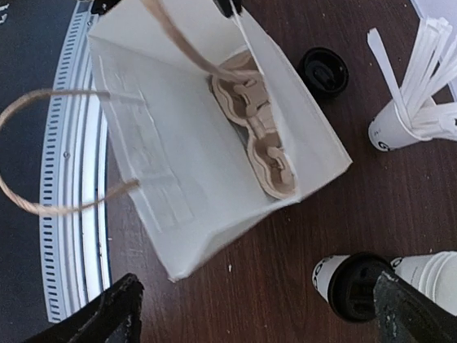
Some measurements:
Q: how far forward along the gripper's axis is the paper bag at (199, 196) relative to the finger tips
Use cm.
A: 13.5
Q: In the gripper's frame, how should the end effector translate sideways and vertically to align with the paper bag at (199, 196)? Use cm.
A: 5.1 to the left and 4.8 down
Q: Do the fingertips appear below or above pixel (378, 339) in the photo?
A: above
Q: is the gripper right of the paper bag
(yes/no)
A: yes
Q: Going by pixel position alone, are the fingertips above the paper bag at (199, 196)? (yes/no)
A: no
